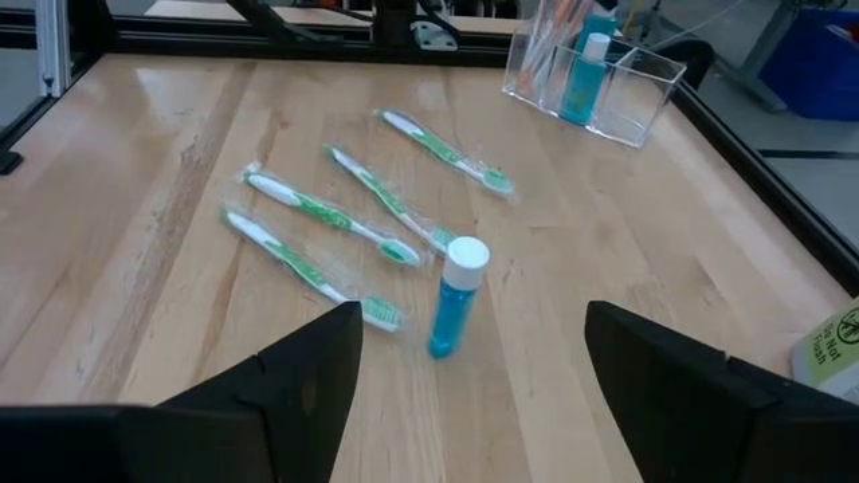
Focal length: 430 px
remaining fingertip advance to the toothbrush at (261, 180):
0.272 meters
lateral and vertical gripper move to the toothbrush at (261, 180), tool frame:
0.159 meters left, 0.025 meters down
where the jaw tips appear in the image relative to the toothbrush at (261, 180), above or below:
below
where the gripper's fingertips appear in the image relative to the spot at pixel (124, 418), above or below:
above
